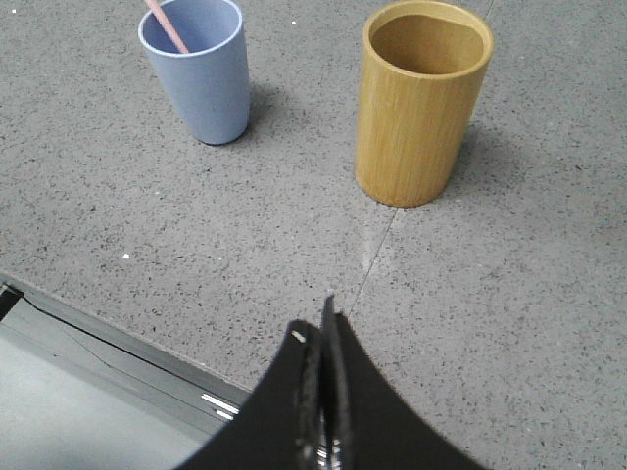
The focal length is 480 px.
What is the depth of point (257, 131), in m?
0.45
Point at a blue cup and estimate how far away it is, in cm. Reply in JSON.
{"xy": [206, 83], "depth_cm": 36.7}
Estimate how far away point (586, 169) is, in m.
0.41
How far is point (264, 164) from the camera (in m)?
0.42
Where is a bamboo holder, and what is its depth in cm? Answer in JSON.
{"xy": [427, 49], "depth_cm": 34.9}
